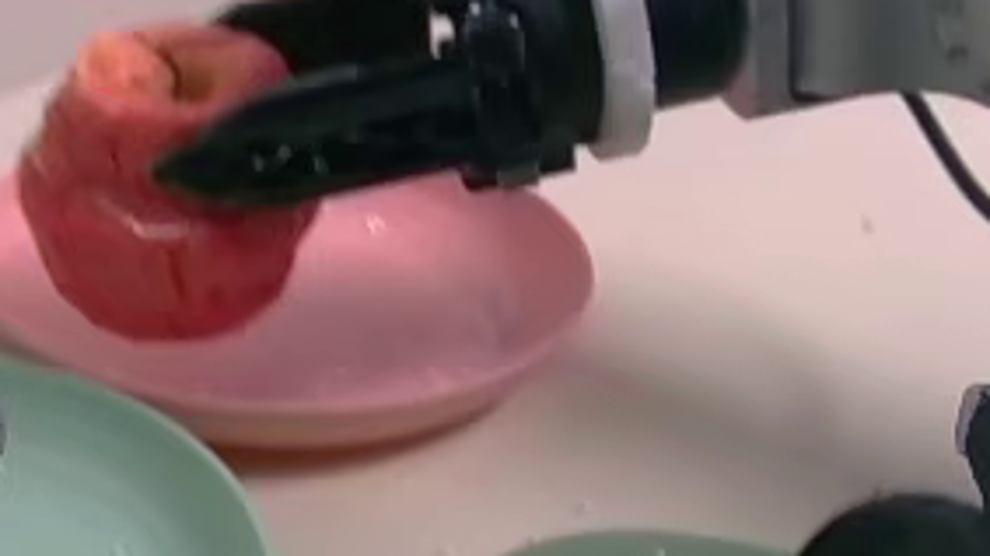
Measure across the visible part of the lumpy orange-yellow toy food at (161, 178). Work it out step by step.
Physical size ≈ 7.9 cm
Edges: (132, 33), (193, 338)
Apparent size = √((193 - 132)² + (338 - 33)²) = 311 px
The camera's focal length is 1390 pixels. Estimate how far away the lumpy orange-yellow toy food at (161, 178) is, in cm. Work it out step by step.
Depth = focal length × physical size / apparent size = 1390 × 7.9 / 311 = 35.3 cm
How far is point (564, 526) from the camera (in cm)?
33.9
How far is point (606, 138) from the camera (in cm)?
33.1
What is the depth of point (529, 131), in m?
0.321
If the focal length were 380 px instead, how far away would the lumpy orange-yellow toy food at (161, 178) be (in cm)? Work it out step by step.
Depth = focal length × physical size / apparent size = 380 × 7.9 / 311 = 9.7 cm
